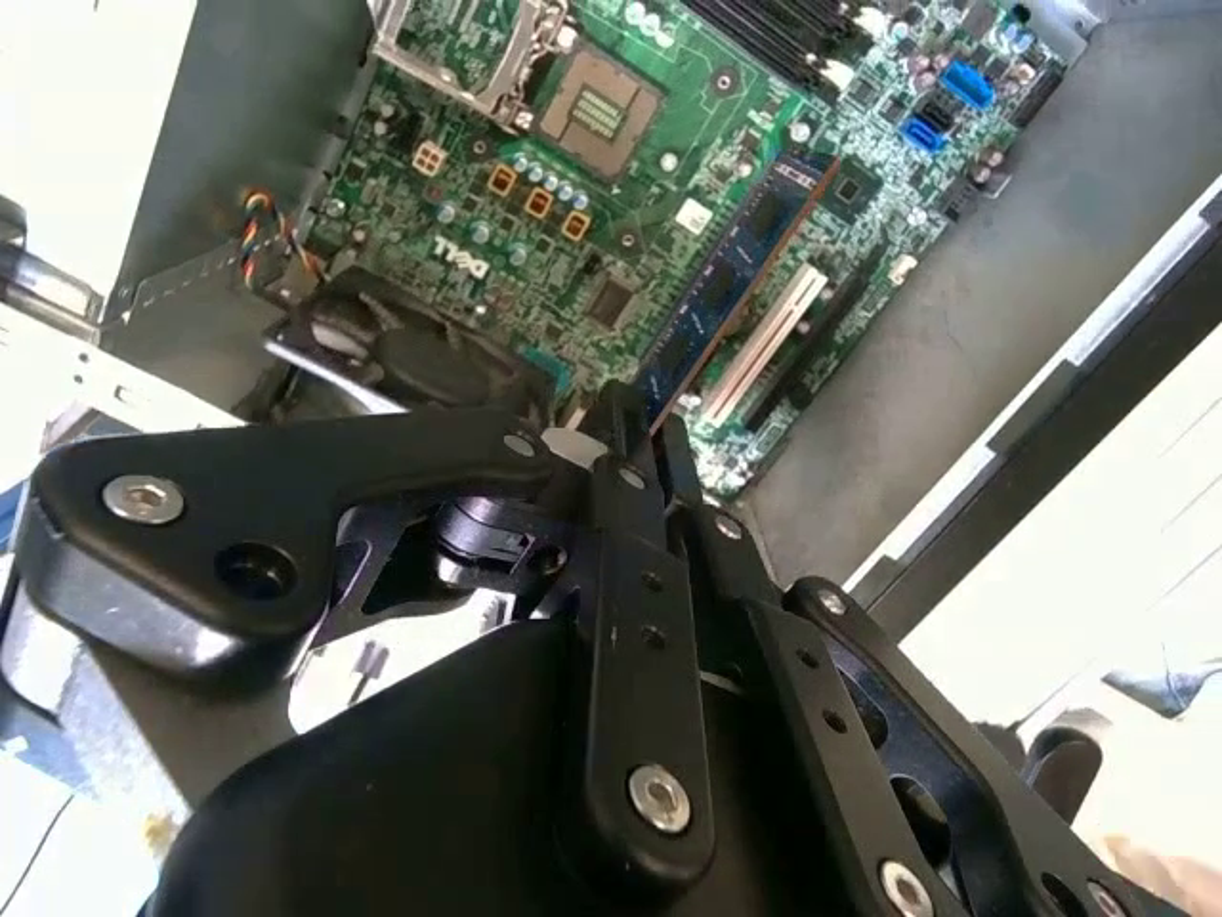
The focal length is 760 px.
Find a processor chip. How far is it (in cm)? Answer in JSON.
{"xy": [600, 113], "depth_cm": 31.6}
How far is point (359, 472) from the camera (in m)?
0.09
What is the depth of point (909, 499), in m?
0.28
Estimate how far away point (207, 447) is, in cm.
8.1
